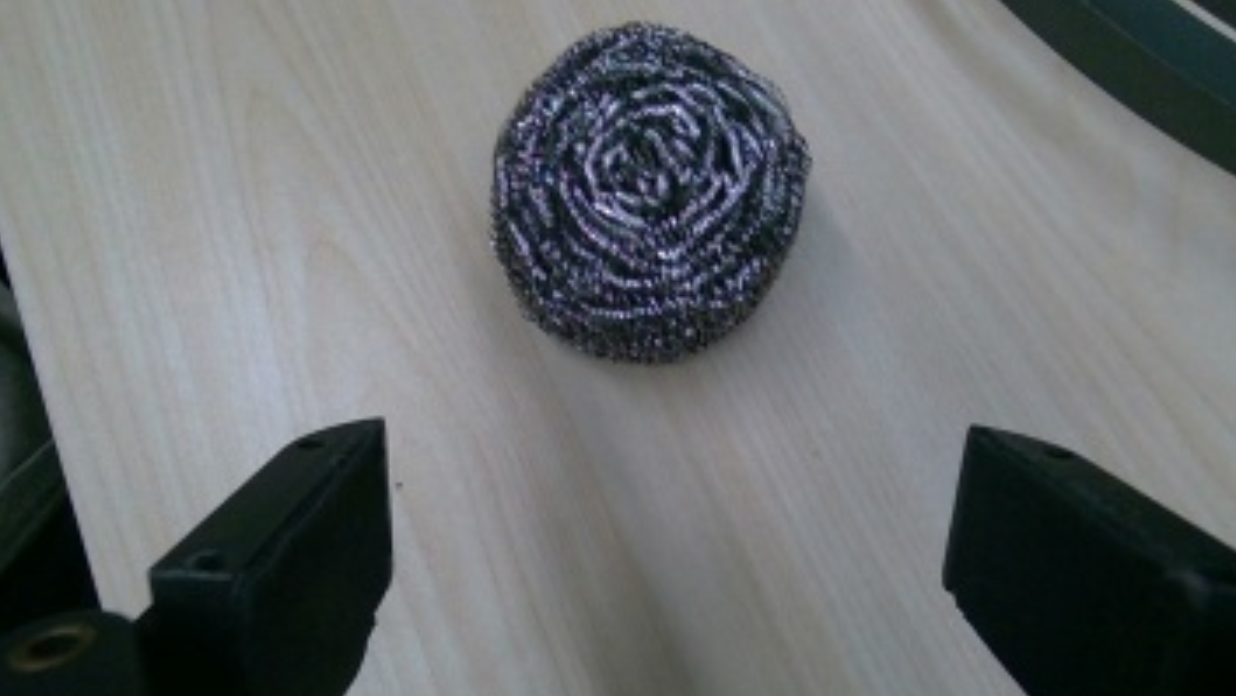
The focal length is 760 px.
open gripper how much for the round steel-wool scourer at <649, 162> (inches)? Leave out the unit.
2.2
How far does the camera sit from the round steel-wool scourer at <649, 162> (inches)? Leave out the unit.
5.2
